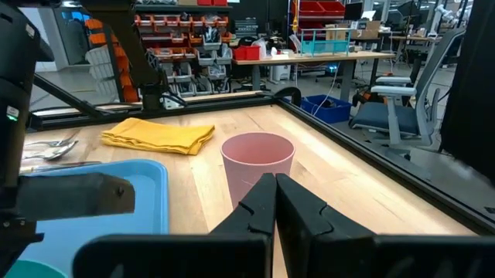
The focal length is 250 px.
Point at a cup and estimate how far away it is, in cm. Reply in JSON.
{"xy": [257, 151], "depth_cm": 30.8}
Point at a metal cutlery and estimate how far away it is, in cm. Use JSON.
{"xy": [52, 155], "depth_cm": 48.1}
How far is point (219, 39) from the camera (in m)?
2.256
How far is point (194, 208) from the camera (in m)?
0.348
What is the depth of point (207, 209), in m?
0.345
